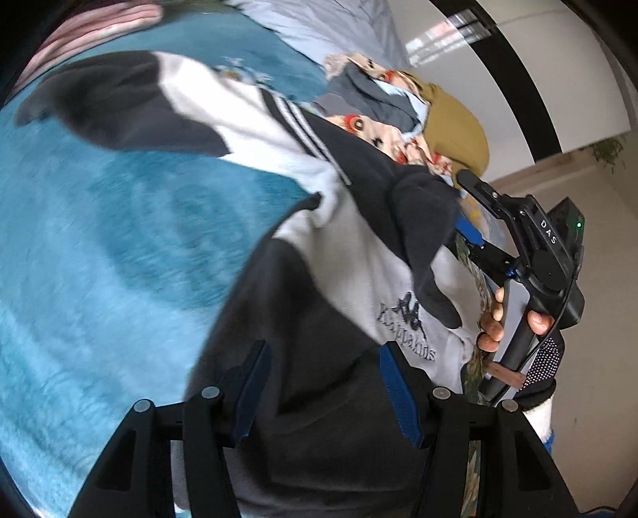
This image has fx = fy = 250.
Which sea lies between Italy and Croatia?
The Adriatic Sea
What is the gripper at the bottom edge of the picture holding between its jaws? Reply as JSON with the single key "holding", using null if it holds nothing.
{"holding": null}
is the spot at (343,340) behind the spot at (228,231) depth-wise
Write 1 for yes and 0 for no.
1
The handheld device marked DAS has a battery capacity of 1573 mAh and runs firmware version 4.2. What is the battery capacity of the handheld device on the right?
The handheld device's battery capacity is 1573 mAh.
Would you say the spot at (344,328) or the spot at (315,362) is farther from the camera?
The spot at (344,328).
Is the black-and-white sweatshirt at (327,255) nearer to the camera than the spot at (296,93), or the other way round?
The black-and-white sweatshirt at (327,255).
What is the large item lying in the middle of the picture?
A dark grey and white sweatshirt
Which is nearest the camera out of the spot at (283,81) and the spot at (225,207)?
The spot at (225,207).
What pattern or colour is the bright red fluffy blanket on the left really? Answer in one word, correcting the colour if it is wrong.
Blue
